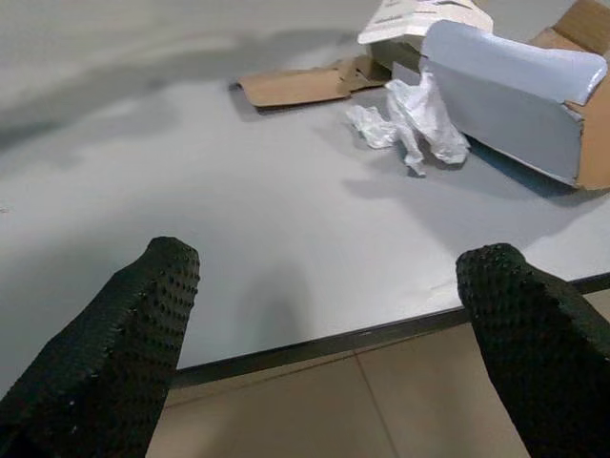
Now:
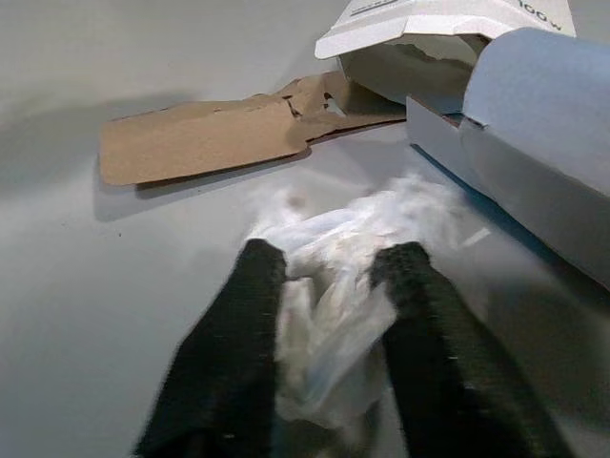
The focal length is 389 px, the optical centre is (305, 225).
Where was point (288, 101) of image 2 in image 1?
[336, 71]
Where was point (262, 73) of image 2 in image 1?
[316, 56]
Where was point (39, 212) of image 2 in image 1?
[218, 117]
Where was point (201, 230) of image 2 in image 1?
[306, 124]
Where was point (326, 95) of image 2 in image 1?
[357, 70]
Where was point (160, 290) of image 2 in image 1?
[294, 144]
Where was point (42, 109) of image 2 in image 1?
[190, 72]
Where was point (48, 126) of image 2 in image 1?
[199, 80]
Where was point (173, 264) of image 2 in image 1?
[297, 136]
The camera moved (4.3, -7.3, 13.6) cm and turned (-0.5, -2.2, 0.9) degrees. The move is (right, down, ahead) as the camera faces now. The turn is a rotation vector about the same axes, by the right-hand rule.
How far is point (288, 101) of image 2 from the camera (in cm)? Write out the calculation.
Match in image 1: (336, 71)
Lens distortion: small
Corrected for the turn = (336, 71) rotated by (0.5, 2.2, -0.9) degrees = (349, 66)
Disparity in x = 349 - 288 = 61 px
Pixels from centre = 349 - 305 = 44 px
Depth = (focal length · move right - pixels from centre · move ahead) / disparity = (389 · 4.3 - 44 · 13.6) / 61 = (1672.7 - 598.4) / 61 = 1074.3 / 61 = 17.6 cm
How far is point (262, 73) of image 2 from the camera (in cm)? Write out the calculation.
Match in image 1: (316, 56)
Lens distortion: small
Corrected for the turn = (316, 56) rotated by (0.5, 2.2, -0.9) degrees = (328, 51)
Disparity in x = 328 - 262 = 66 px
Pixels from centre = 328 - 305 = 23 px
Depth = (focal length · move right - pixels from centre · move ahead) / disparity = (389 · 4.3 - 23 · 13.6) / 66 = (1672.7 - 312.8) / 66 = 1359.9 / 66 = 20.6 cm
